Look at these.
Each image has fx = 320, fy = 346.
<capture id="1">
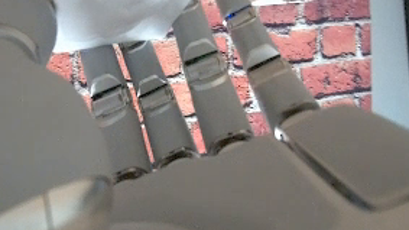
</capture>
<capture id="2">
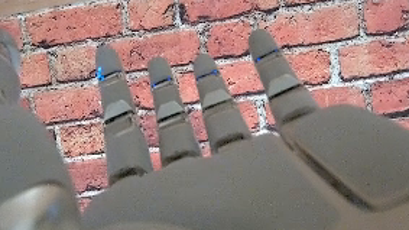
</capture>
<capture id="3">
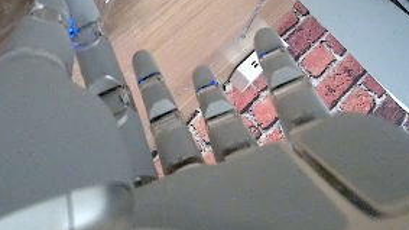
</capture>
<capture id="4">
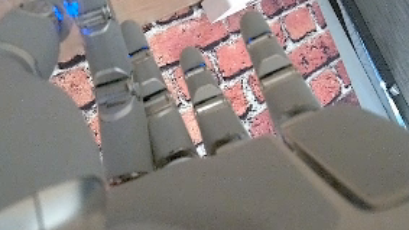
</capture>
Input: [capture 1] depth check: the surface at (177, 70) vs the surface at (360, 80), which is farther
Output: the surface at (360, 80)
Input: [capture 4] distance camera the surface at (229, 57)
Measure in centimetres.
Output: 63.2 centimetres
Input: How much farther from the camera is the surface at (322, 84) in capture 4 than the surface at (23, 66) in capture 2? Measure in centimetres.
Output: 19.4 centimetres
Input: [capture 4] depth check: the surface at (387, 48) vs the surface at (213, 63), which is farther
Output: the surface at (387, 48)
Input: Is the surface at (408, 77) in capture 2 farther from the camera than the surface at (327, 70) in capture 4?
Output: no
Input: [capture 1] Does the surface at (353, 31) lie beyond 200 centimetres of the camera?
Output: no
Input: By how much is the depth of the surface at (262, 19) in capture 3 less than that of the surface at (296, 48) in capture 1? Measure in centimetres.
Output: 17.3 centimetres
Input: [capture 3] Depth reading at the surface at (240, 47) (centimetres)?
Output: 53.1 centimetres
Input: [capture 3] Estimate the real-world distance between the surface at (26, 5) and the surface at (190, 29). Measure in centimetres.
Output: 17.7 centimetres
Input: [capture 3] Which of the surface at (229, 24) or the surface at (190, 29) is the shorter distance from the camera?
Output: the surface at (190, 29)
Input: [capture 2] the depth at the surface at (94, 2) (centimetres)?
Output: 55.8 centimetres
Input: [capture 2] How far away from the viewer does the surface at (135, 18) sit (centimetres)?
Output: 57.2 centimetres
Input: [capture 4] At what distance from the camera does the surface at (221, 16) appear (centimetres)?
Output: 57.8 centimetres
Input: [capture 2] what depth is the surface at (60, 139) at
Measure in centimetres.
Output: 58.9 centimetres
